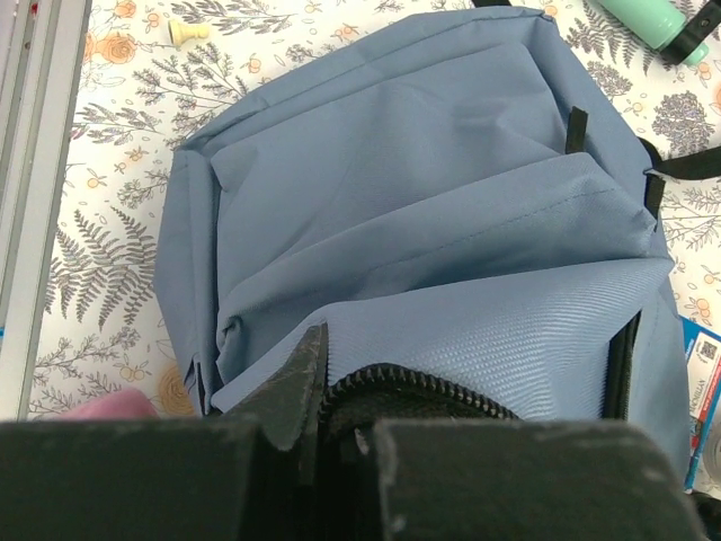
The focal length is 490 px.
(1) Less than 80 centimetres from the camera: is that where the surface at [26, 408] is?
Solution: yes
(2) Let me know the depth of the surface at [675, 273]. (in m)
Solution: 0.435 metres
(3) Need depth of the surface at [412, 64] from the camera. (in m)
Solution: 0.366 metres
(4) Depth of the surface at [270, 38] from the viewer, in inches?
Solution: 17.0 inches
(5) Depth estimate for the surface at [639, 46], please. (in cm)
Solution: 46.8 centimetres
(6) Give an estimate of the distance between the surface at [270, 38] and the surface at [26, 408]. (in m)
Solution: 0.370 metres
